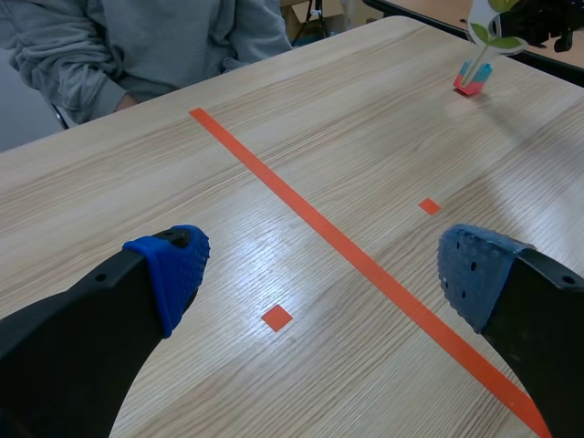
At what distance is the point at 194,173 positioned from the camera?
429mm

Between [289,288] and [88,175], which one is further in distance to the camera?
[88,175]

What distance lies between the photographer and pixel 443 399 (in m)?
0.274

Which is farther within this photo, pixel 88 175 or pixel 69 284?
pixel 88 175

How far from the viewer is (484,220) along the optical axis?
394 millimetres

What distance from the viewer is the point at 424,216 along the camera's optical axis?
39.5cm

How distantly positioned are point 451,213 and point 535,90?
13.62 inches

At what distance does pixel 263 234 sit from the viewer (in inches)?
14.69

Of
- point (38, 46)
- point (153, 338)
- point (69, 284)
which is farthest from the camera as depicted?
point (38, 46)

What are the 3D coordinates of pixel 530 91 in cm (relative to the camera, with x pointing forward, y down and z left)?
(57.4, -21.9, -38.1)

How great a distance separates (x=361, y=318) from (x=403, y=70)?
1.550ft

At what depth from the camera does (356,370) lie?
0.287m

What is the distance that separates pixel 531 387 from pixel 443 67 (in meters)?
0.651

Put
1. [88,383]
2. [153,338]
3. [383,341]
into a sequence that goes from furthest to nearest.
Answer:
[383,341]
[153,338]
[88,383]

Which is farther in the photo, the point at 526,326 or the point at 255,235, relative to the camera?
the point at 255,235

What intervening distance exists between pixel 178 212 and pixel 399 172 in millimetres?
265

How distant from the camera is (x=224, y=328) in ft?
1.008

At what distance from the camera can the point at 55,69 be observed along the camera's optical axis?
55.8 cm

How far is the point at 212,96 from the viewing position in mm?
540

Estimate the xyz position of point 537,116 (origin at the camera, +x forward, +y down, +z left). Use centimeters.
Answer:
(53.0, -16.5, -36.1)

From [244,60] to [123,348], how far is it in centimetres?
70.4

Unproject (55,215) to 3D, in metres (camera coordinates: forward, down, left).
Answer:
(0.384, -0.012, 0.260)

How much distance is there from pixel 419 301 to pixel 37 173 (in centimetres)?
45.3
